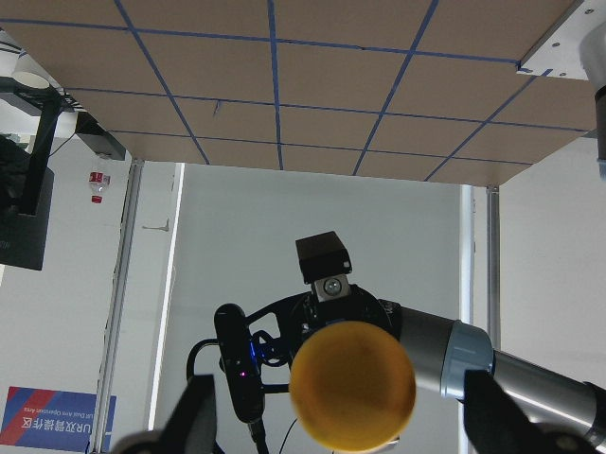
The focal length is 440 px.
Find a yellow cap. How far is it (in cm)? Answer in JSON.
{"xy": [352, 388], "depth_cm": 20.8}
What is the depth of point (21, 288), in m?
2.470
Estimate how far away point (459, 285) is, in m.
2.435
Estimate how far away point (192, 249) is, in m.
2.495
